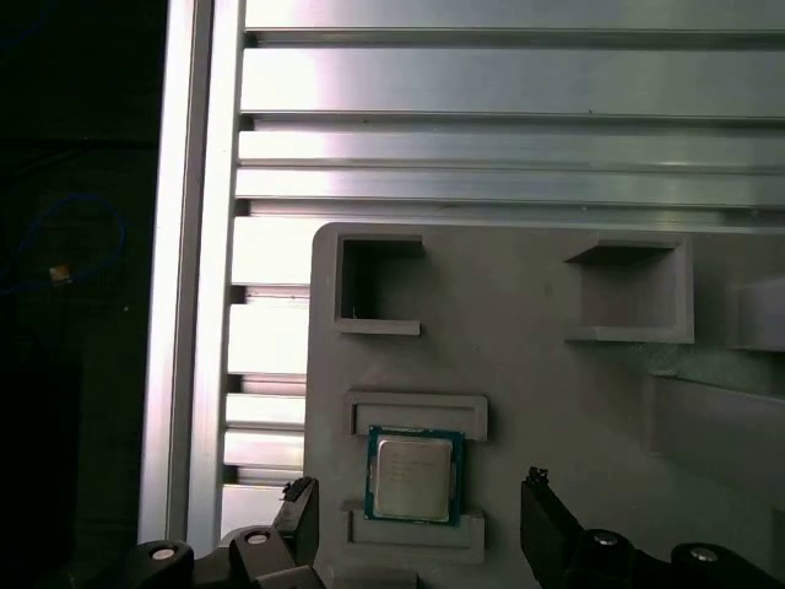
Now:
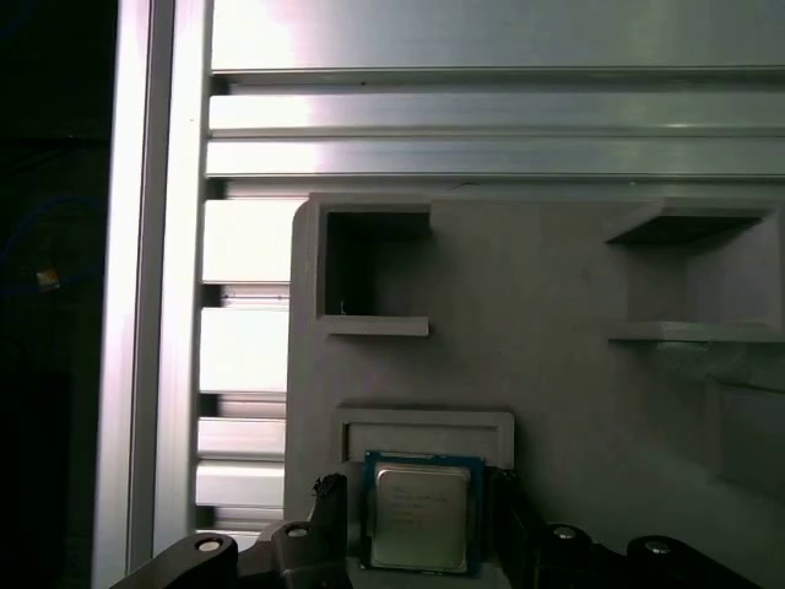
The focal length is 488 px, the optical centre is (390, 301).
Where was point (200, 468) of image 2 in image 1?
[227, 434]
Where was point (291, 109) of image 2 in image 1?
[308, 143]
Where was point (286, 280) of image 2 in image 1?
[301, 283]
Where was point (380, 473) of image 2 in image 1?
[381, 443]
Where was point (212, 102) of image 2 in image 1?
[241, 136]
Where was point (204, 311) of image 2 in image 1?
[232, 307]
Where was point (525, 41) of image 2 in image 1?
[503, 90]
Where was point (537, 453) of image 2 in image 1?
[504, 430]
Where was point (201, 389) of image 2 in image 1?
[229, 371]
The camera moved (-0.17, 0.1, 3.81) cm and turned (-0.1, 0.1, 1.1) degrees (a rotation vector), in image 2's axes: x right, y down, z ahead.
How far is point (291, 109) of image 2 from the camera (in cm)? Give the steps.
Same point in image 1: (308, 143)
Lens distortion: small
Corrected for the turn = (308, 143) rotated by (0.1, -0.1, -1.1) degrees = (304, 144)
Disparity in y = 144 - 109 = 35 px
Pixels from centre = 144 - 301 = -157 px
Depth = (focal length * move down - pixels from centre * move ahead) / disparity = (488 * 0.1 - (-157) * 3.81) / 35 = (48.8 - (-598.17)) / 35 = 646.97 / 35 = 18.5 cm
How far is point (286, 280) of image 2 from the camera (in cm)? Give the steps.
Same point in image 1: (301, 283)
Lens distortion: small
Corrected for the turn = (301, 283) rotated by (0.1, -0.1, -1.1) degrees = (300, 284)
Disparity in x = 300 - 286 = 14 px
Pixels from centre = 300 - 390 = -90 px
Depth = (focal length * move right - pixels from centre * move ahead) / disparity = (488 * (-0.17) - (-90) * 3.81) / 14 = (-82.96 - (-342.9)) / 14 = 259.94 / 14 = 18.6 cm
